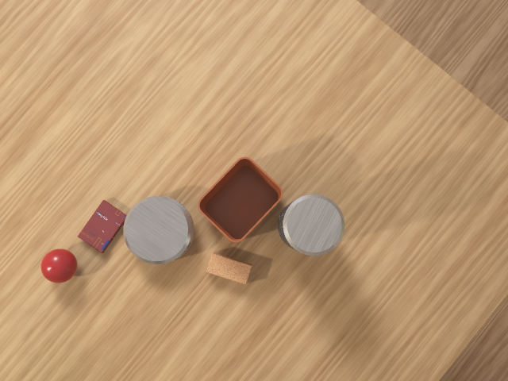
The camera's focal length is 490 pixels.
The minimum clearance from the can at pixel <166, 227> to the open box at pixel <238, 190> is 1.7 centimeters.
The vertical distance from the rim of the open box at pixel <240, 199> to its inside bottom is 6.5 centimeters.
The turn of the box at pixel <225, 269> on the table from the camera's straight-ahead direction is 74 degrees.
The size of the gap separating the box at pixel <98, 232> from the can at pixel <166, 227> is 0.4 centimeters.
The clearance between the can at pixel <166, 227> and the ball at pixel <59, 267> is 6.8 centimeters.
